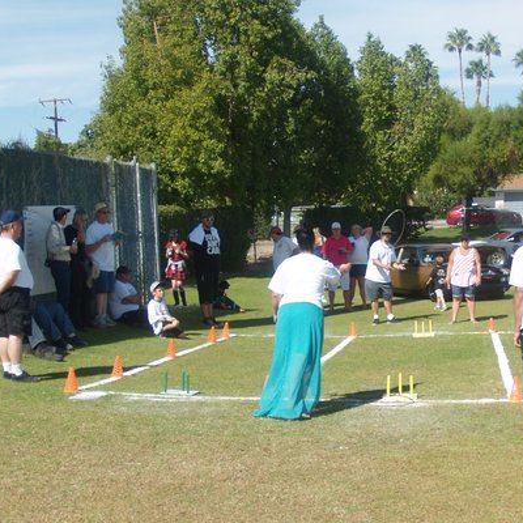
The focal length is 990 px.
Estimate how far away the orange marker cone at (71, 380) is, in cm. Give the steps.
Opposite edges: (73, 367), (70, 394)
True size ≈ 27.8 cm
Size in pixels = √((73 - 70)² + (394 - 367)²) = 27 px
Depth = focal length × true size / size in pixels = 990 × 27.8 / 27 = 1019.3 cm
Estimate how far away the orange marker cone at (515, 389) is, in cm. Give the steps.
Opposite edges: (518, 376), (513, 402)
True size ≈ 25.5 cm
Size in pixels = √((518 - 513)² + (402 - 376)²) = 26 px
Depth = focal length × true size / size in pixels = 990 × 25.5 / 26 = 971.0 cm
